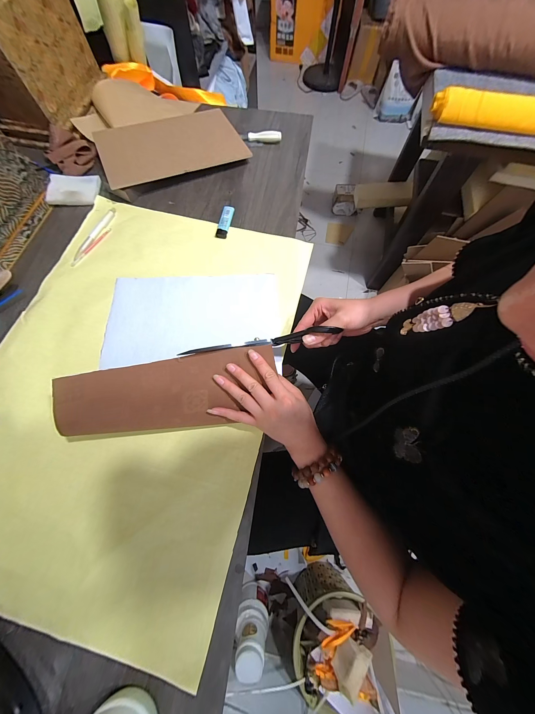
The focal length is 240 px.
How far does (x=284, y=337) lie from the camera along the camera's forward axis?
14.21 inches

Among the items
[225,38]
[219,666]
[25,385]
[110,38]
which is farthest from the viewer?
[225,38]

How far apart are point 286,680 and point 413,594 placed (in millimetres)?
752

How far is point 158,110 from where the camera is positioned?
585 mm

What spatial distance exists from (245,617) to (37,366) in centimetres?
87.7

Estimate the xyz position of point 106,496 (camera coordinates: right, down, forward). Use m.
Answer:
(-0.224, 0.193, 0.332)

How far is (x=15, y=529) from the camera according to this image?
31.9 centimetres

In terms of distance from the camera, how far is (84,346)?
1.334 feet

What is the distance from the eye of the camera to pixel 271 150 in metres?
0.583

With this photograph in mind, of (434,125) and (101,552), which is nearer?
(101,552)

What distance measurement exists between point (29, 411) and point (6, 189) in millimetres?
405

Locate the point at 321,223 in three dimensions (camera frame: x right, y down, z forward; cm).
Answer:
(32.7, -80.9, 145.2)

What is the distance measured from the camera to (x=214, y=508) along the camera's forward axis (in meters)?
0.330

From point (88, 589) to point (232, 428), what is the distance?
0.255 m

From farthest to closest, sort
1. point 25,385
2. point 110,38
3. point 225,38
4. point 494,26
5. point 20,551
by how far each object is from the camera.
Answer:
point 225,38 > point 110,38 > point 494,26 > point 25,385 > point 20,551

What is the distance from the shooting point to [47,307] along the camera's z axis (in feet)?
1.385

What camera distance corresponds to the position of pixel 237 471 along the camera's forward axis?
0.349 meters

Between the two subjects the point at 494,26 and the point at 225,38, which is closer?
the point at 494,26

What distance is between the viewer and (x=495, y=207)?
0.803 meters

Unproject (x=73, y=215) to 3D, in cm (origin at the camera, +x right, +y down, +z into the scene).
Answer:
(-40.6, -29.5, 50.1)

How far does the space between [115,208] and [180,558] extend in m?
0.637

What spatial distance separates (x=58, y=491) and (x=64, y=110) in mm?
778

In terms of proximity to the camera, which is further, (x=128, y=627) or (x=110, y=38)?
(x=110, y=38)
